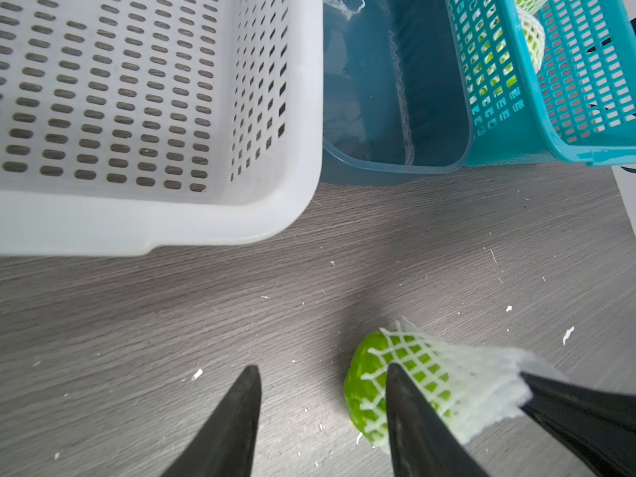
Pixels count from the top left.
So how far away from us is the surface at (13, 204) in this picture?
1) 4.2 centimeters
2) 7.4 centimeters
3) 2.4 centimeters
2) 7.4 centimeters
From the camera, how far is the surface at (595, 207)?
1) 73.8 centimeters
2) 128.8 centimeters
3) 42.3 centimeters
3) 42.3 centimeters
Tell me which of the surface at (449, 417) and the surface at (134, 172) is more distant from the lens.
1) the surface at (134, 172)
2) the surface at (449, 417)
1) the surface at (134, 172)
